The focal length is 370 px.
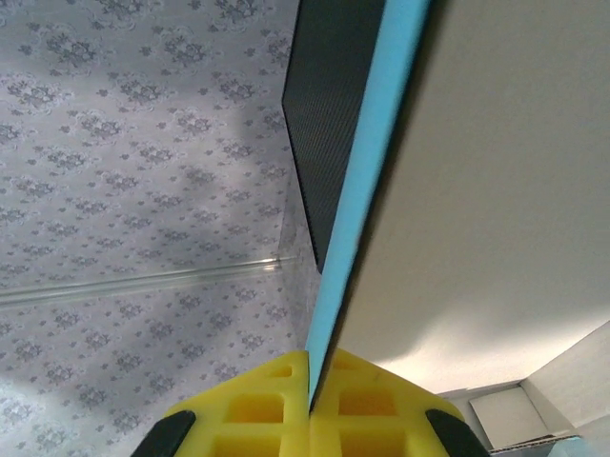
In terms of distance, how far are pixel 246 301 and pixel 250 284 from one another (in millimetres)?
46

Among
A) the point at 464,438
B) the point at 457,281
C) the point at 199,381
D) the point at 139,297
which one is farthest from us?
the point at 139,297

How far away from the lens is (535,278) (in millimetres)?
137

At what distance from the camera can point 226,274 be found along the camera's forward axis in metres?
0.916

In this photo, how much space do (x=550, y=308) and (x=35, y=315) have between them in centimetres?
96.7

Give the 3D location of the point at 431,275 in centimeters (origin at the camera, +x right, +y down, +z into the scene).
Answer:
(4.0, 1.5, 12.0)

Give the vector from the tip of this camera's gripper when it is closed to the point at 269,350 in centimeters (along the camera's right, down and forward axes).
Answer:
(-8.4, 23.7, 73.7)

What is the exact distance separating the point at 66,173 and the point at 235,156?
0.883ft

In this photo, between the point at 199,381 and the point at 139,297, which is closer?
the point at 199,381

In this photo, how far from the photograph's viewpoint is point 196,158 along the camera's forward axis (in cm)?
62.3

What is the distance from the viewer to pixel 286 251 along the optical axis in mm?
817

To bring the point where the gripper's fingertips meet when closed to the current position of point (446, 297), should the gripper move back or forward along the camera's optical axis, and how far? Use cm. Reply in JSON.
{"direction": "forward", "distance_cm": 3.9}

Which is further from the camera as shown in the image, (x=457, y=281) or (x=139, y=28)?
(x=139, y=28)

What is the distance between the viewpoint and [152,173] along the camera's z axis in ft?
2.060

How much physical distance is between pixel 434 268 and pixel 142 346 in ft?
2.713

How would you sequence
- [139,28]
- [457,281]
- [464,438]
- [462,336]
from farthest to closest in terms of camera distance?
[139,28] → [462,336] → [457,281] → [464,438]

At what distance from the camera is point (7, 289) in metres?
0.804

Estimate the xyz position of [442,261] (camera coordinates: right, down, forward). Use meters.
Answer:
(0.042, 0.010, 0.114)

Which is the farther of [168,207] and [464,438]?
[168,207]

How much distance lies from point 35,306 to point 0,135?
1.537 ft

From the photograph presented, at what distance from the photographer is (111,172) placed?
60.6cm

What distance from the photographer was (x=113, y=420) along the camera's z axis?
715 mm

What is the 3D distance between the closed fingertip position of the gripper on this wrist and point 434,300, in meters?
0.060

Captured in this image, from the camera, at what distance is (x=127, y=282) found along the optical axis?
86.5 centimetres

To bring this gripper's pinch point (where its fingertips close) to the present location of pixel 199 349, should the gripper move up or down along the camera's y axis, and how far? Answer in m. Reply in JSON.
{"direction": "down", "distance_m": 0.230}

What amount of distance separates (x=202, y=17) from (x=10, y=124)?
11.99 inches

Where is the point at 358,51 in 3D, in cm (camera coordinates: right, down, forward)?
(2.9, -9.6, 20.1)
